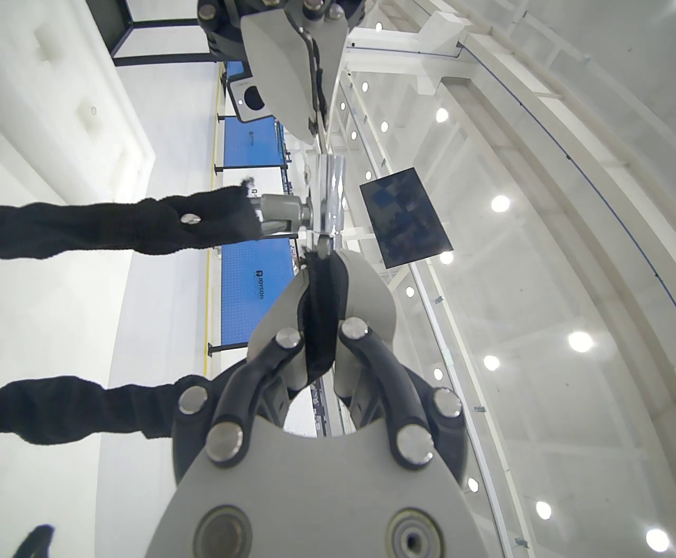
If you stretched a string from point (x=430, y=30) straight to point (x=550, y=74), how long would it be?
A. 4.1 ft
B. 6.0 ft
B. 6.0 ft
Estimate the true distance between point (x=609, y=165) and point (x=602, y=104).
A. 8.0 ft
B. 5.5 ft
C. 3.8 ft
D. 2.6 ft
D. 2.6 ft
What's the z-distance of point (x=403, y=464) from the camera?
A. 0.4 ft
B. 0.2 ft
B. 0.2 ft
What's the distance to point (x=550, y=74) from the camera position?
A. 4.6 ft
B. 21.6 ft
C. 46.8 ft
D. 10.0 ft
D. 10.0 ft
